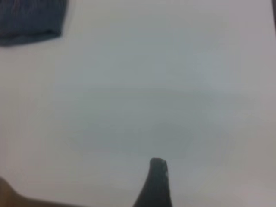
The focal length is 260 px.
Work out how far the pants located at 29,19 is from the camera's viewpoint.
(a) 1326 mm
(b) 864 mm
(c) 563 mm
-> (c)
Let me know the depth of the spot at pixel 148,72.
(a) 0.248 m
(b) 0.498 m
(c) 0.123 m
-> (b)
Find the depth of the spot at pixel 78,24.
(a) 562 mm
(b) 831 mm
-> (a)
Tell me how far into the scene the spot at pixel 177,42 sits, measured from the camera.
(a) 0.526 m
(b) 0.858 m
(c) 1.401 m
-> (a)
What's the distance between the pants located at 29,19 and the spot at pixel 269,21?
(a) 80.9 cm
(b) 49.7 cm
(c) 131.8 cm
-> (b)
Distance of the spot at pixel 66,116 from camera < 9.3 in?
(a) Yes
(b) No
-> (b)
